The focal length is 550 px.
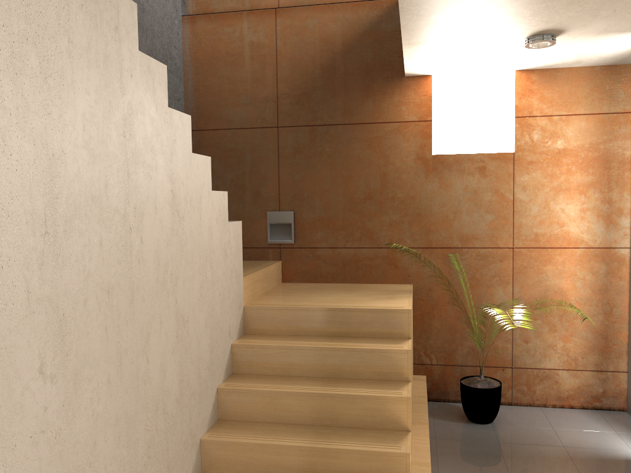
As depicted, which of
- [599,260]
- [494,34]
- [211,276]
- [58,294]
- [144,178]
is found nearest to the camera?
[58,294]

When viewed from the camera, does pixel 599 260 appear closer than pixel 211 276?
No

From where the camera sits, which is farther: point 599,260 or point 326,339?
point 599,260

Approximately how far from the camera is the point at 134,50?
7.00ft

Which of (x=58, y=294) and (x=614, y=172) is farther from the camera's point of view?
(x=614, y=172)

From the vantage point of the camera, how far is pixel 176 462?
2494mm

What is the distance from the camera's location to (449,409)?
4.13 metres

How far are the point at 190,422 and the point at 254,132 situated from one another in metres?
2.49

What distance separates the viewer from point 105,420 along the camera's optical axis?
192 cm

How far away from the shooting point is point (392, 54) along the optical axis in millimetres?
4180

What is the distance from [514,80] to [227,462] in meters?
3.26

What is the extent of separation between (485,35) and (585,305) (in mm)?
2142

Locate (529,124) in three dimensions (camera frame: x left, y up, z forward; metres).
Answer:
(-1.58, 0.83, 4.03)

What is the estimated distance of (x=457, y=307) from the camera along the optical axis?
421 centimetres

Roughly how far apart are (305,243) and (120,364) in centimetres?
249

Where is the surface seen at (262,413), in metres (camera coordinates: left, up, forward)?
(0.29, -0.96, 2.96)

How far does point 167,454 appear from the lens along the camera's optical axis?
240 cm

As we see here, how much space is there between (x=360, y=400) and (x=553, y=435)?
1626mm

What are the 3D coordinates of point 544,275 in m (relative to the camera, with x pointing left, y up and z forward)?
(-1.71, -0.29, 4.08)

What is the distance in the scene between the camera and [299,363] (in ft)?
10.4

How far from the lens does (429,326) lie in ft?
14.0

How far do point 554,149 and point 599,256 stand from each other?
85 centimetres

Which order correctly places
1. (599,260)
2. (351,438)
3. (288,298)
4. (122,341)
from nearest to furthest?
1. (122,341)
2. (351,438)
3. (288,298)
4. (599,260)
